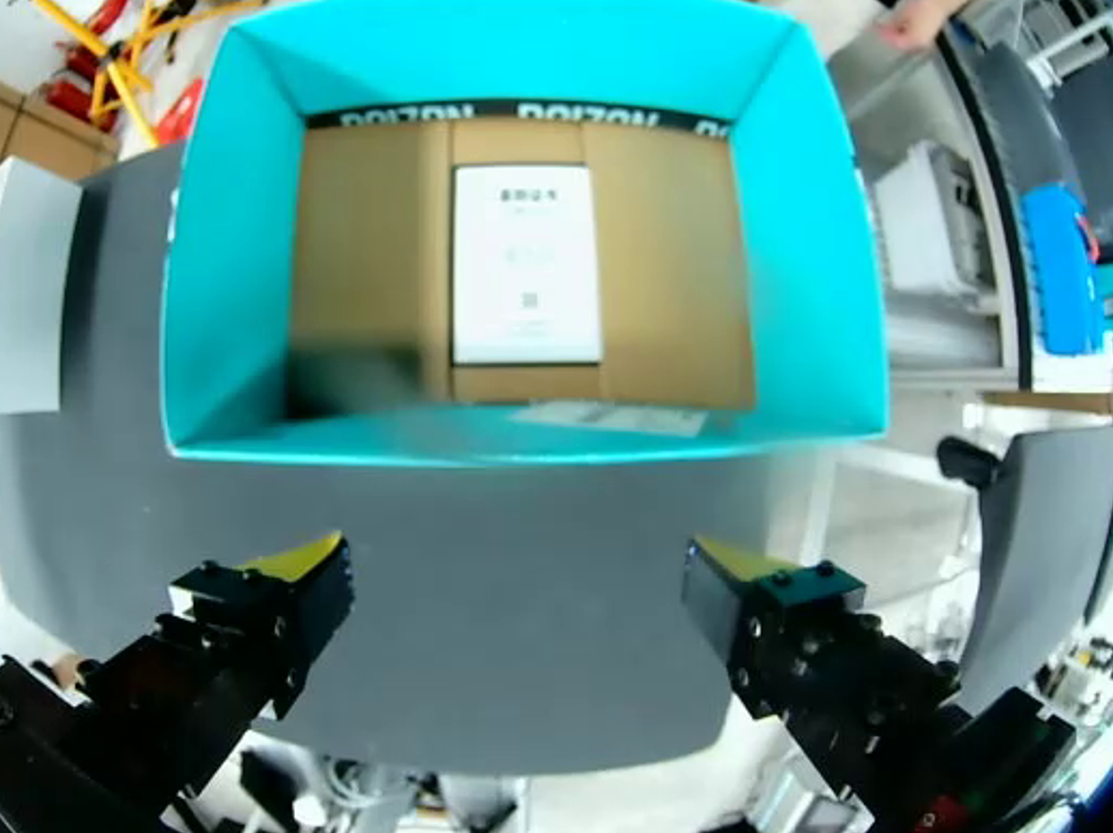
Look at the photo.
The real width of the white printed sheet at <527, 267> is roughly 111 millimetres.
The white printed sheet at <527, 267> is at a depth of 345 millimetres.
